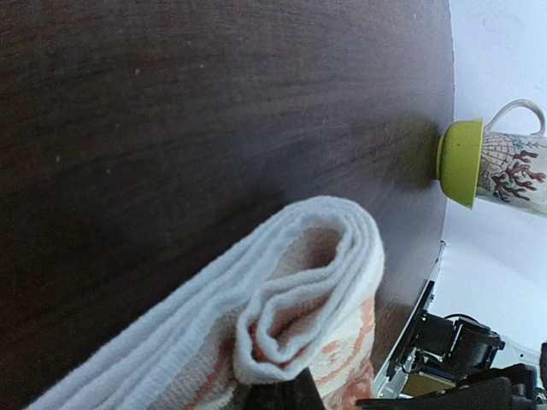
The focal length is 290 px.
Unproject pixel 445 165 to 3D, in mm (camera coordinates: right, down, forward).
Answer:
(182, -53, 279)

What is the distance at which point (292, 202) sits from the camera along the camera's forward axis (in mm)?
97

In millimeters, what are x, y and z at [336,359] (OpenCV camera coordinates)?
(23, 60, 108)

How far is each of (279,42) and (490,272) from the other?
0.639 metres

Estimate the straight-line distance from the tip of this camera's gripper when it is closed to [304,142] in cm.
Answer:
7.8

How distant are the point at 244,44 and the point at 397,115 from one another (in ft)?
0.420

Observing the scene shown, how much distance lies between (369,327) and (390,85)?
0.131m

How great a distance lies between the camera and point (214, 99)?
65 millimetres

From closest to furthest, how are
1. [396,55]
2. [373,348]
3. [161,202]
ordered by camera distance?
[161,202], [396,55], [373,348]

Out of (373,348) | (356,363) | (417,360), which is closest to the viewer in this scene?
(356,363)

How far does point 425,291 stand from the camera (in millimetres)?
455

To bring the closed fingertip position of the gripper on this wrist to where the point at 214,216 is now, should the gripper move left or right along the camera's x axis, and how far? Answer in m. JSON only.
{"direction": "left", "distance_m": 0.018}

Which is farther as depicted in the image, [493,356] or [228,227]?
[493,356]

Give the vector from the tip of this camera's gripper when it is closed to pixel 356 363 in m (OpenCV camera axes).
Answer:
(0.034, 0.016, 0.023)

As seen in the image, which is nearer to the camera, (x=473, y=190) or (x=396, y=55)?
(x=396, y=55)

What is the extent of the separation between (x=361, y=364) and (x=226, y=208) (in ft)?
0.322

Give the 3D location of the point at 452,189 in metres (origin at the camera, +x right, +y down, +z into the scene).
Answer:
(0.194, -0.027, 0.285)

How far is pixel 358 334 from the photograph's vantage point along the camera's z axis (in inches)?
4.46

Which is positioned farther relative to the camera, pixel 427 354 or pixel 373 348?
pixel 427 354

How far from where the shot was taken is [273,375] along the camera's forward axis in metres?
0.063

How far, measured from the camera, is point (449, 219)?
51.5cm

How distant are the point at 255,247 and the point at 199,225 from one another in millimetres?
17

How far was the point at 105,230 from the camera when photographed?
2.00 inches

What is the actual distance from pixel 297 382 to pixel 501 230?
57.2 centimetres

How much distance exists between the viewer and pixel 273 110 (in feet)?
0.267

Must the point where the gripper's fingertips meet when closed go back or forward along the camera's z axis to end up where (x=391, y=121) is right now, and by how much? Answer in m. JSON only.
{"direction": "forward", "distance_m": 0.066}

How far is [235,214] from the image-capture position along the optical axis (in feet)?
0.257
